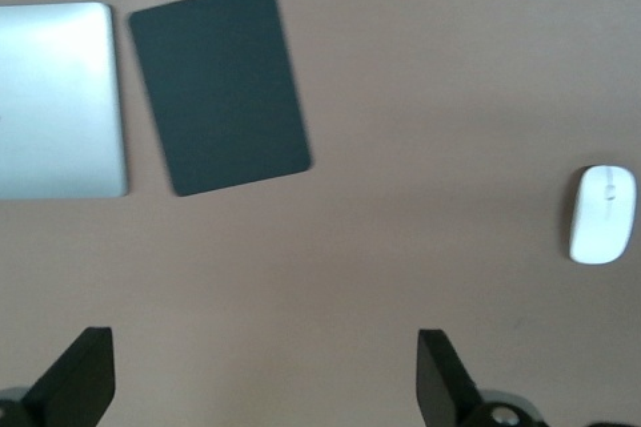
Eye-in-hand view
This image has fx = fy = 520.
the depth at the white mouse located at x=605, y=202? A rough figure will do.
55 centimetres

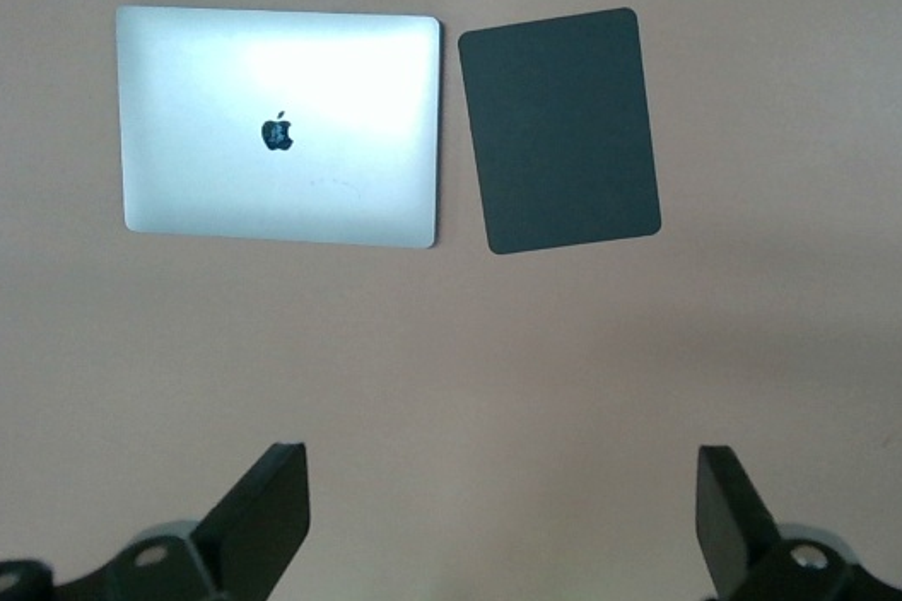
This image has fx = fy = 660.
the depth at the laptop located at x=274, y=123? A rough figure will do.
61 centimetres

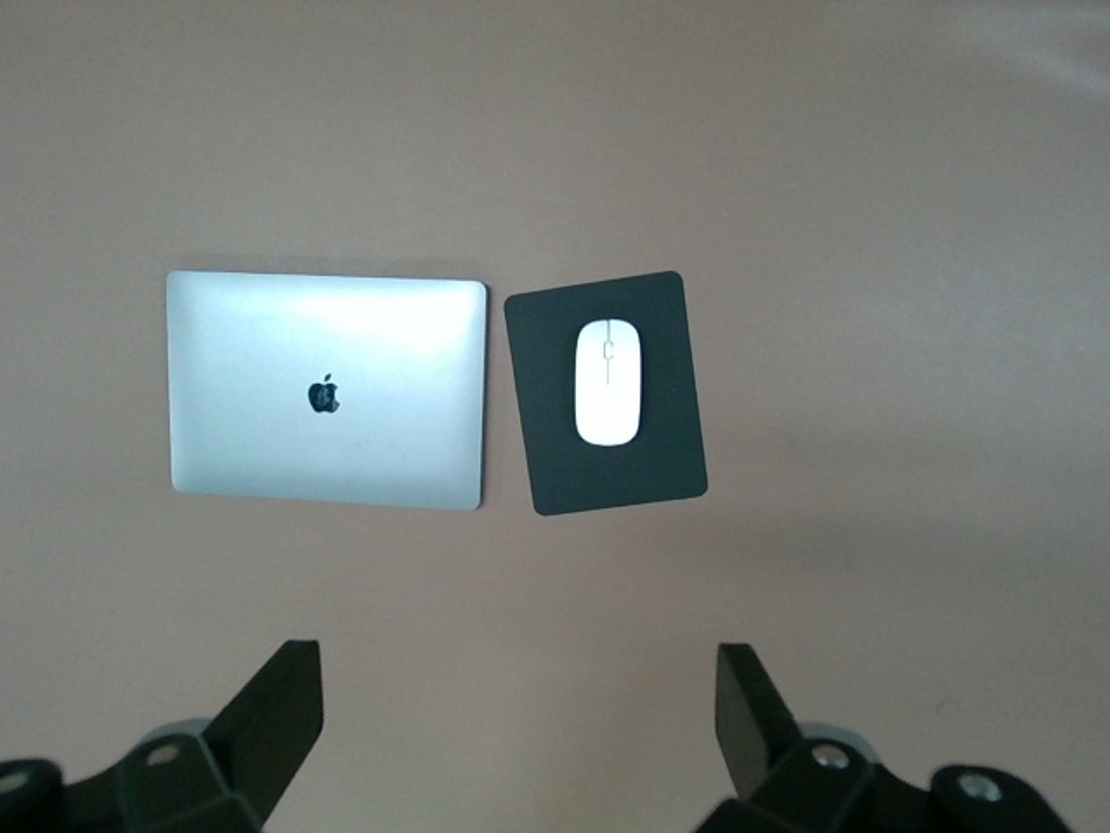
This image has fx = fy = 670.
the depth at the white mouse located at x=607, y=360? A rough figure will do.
60 centimetres

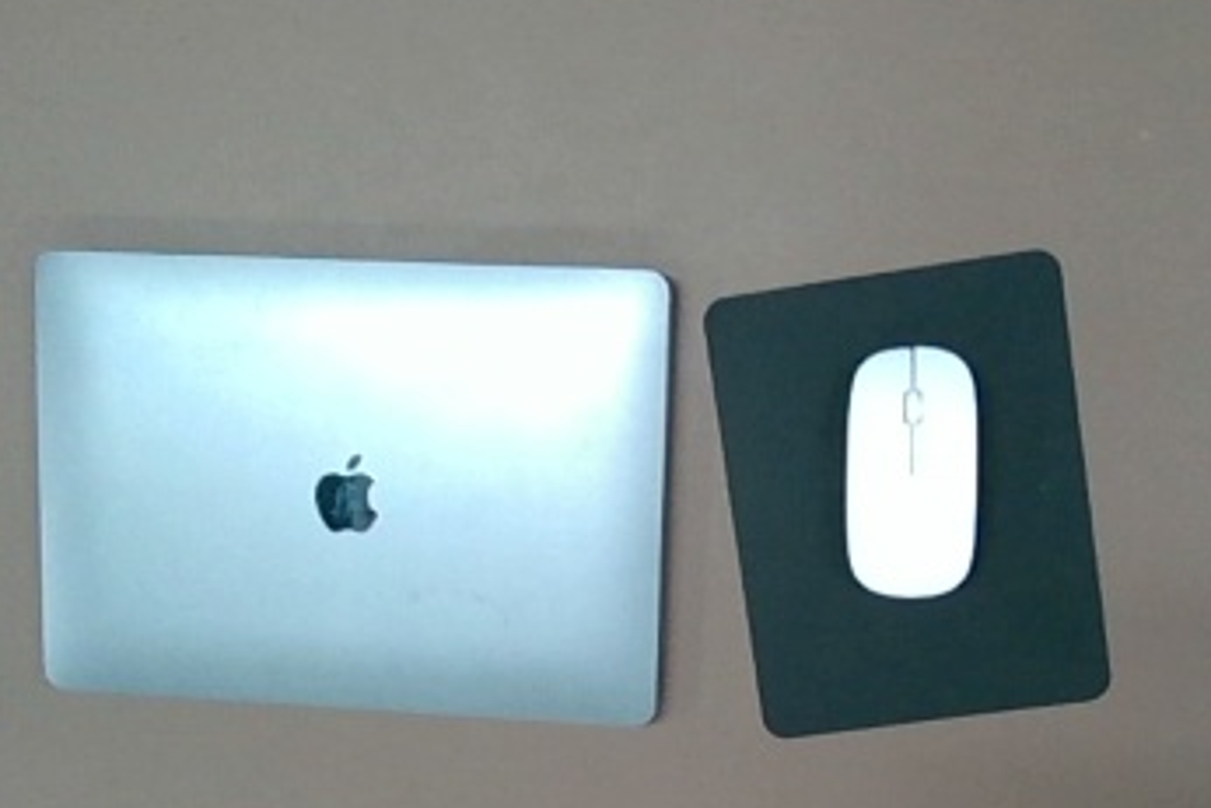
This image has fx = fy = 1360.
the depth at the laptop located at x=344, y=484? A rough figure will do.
64 centimetres

